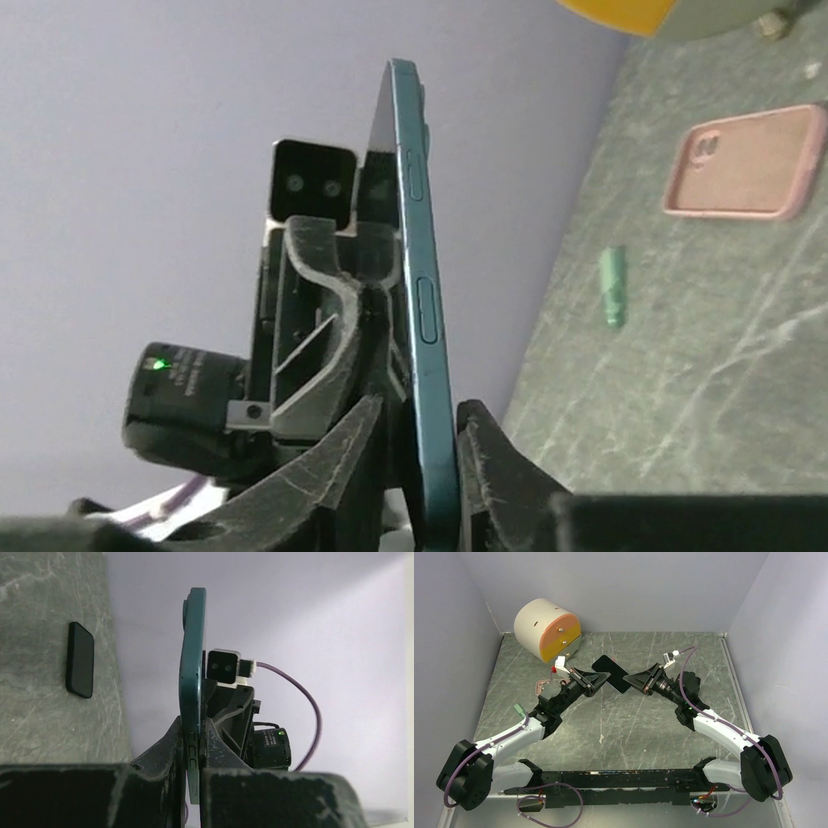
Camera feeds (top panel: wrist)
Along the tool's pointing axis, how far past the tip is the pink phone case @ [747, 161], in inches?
About 12.4 in.
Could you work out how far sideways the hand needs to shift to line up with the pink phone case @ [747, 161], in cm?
About 22.4 cm right, I think.
